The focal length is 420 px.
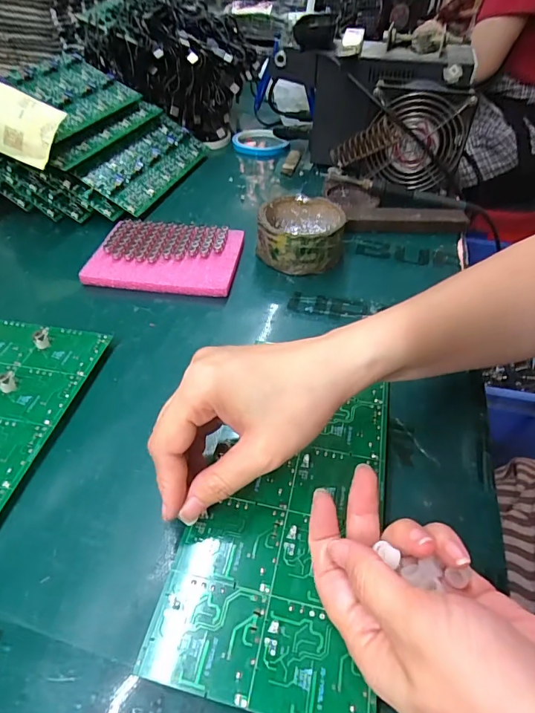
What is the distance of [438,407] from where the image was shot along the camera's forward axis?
12.29 inches

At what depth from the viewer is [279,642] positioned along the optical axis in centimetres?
19.8

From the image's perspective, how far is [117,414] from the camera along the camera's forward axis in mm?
300

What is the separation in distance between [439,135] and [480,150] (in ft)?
1.954

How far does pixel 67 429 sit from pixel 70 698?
0.154 metres

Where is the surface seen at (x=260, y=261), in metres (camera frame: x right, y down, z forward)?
(-0.007, -0.101, 0.438)

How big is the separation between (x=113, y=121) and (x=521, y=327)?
519 mm

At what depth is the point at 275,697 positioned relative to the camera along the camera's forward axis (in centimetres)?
18.3

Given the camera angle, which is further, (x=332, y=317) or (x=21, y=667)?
(x=332, y=317)

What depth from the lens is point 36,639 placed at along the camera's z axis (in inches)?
8.05

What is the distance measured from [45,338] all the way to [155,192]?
269 mm

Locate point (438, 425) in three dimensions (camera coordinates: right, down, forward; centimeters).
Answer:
(12.4, 5.0, 30.2)

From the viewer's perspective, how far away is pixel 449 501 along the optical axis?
260 mm

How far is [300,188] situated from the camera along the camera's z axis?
58.3 centimetres

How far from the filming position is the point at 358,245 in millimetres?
471

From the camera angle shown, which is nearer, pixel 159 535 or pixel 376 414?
pixel 159 535

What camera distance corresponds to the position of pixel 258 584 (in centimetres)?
21.6

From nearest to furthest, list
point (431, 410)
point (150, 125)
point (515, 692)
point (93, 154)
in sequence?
point (515, 692) → point (431, 410) → point (93, 154) → point (150, 125)

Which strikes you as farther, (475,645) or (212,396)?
(212,396)

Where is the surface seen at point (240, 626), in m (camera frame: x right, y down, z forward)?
(-0.013, 0.132, 0.203)

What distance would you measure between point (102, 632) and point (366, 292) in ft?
1.111

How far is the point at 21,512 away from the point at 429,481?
0.828 feet

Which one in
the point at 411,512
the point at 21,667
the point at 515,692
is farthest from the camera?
the point at 411,512
